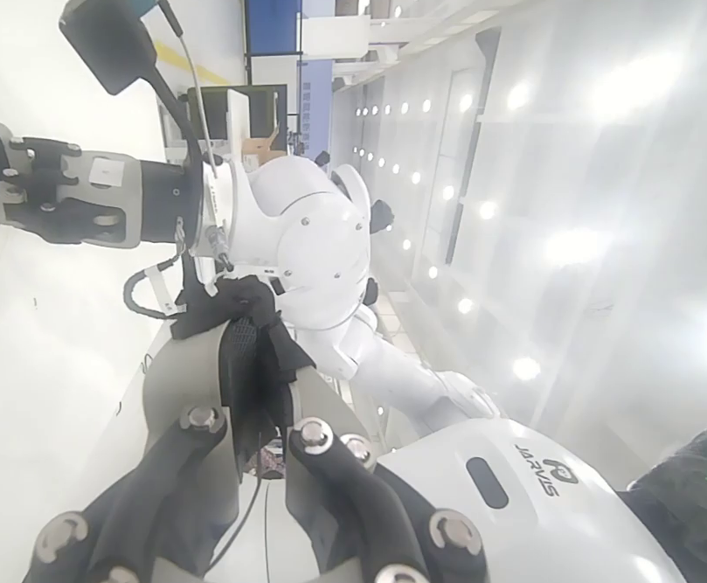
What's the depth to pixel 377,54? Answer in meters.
roughly 6.62 metres

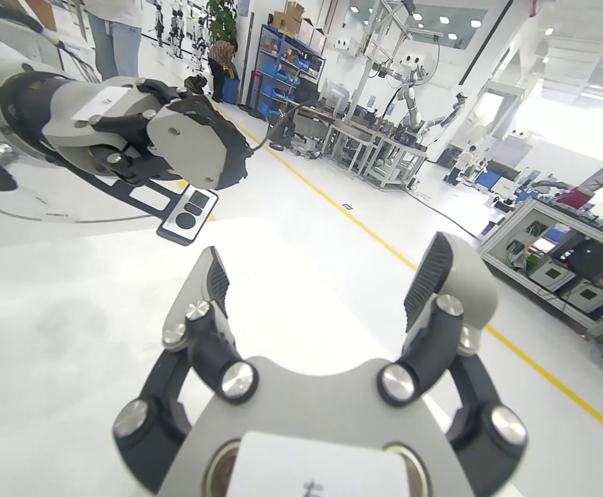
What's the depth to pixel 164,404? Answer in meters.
roughly 0.06 metres

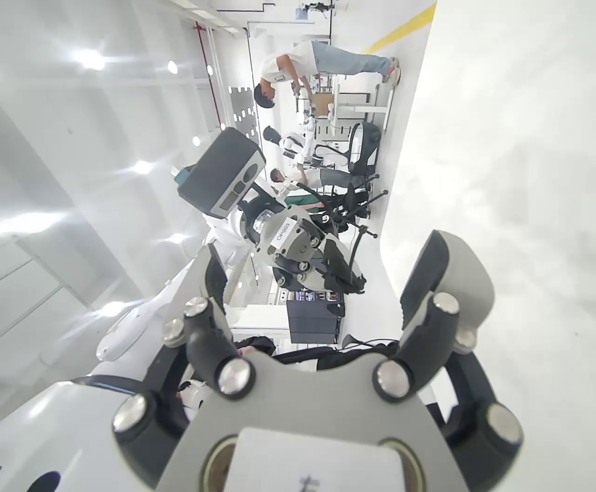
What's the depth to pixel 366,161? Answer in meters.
roughly 2.77 metres

